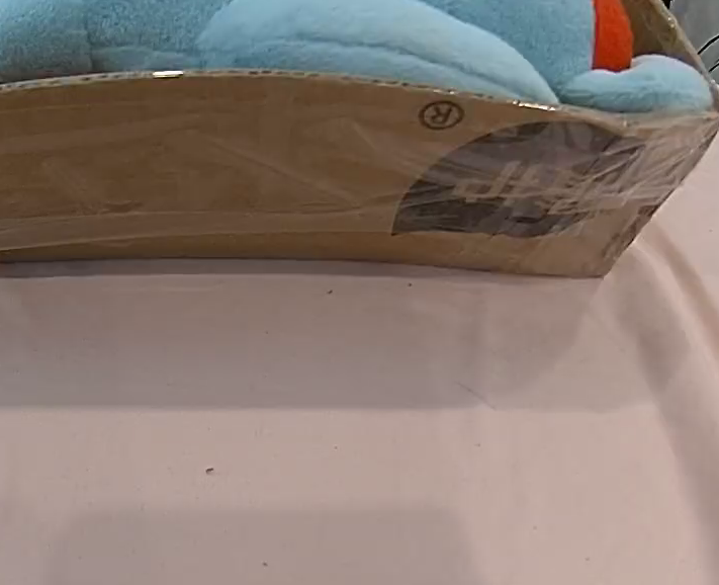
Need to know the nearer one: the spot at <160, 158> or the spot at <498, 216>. the spot at <160, 158>
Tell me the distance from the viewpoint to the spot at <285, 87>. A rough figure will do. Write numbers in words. eleven centimetres
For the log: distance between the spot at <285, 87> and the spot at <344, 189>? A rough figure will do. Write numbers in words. three centimetres
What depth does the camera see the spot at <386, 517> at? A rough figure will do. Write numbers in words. thirteen centimetres
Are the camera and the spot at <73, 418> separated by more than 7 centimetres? yep
